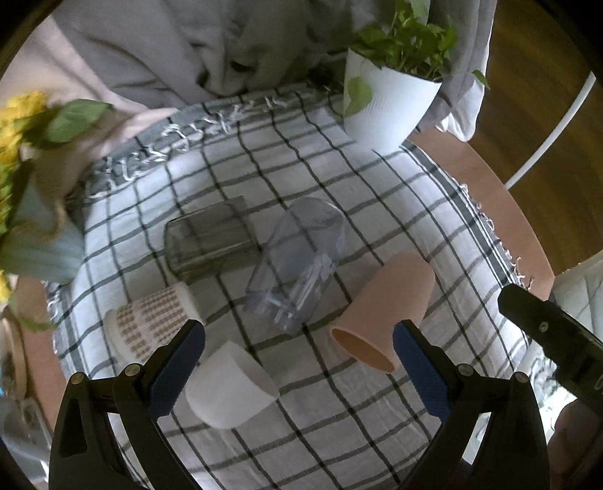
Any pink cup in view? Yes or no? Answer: yes
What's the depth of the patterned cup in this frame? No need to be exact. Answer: ~172 millimetres
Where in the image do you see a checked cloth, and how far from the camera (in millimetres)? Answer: (339, 434), 192 millimetres
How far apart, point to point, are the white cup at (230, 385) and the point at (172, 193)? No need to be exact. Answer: ~268 millimetres
